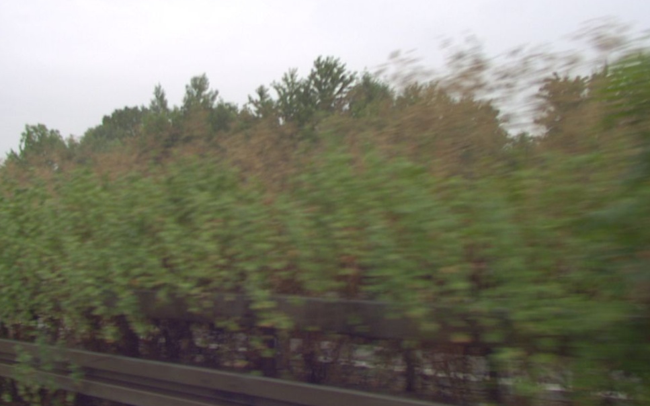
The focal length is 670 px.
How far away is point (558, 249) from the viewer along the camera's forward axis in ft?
9.02

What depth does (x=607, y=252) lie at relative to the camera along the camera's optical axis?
278 cm

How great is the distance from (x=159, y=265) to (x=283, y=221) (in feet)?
2.63

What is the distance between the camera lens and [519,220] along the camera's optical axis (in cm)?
284

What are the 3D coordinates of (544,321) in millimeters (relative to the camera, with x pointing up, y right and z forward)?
(-461, 855, 2772)

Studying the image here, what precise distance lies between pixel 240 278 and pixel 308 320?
19.4 inches

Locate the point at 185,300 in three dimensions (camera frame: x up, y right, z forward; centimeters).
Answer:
(-56, -83, 387)

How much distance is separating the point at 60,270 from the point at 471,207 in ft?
10.2

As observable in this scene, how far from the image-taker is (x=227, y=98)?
3.61 m

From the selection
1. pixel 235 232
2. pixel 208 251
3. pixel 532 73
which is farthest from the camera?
pixel 235 232

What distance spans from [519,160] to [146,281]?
219 centimetres

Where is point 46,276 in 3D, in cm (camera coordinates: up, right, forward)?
(-53, -206, 473)

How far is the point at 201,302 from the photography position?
3.67 m

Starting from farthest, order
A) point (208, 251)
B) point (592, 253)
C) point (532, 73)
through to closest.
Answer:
point (532, 73) > point (208, 251) > point (592, 253)

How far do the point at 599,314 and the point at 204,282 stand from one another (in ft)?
6.29

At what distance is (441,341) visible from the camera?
2.95 m

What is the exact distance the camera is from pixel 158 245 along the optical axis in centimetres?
400

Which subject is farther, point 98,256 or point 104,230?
point 104,230

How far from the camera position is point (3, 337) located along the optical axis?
364 inches

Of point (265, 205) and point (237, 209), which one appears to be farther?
point (237, 209)

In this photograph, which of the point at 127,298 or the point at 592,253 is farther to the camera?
the point at 127,298

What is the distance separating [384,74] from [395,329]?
152 centimetres

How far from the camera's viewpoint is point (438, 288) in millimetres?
2878
